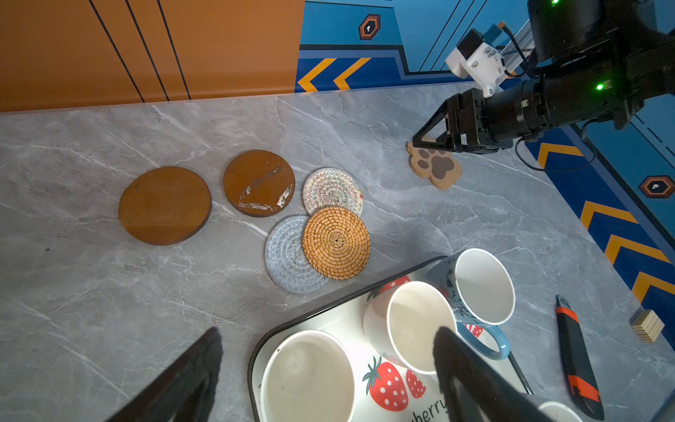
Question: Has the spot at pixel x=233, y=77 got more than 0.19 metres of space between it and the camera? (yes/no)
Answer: Yes.

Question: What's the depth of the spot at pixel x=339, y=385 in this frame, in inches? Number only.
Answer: 9.1

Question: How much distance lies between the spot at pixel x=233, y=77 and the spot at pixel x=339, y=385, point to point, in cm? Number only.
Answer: 47.7

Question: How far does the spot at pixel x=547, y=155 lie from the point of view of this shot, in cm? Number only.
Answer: 62.1

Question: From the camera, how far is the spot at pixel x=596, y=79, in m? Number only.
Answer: 0.216

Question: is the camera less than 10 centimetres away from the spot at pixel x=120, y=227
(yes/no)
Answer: No.

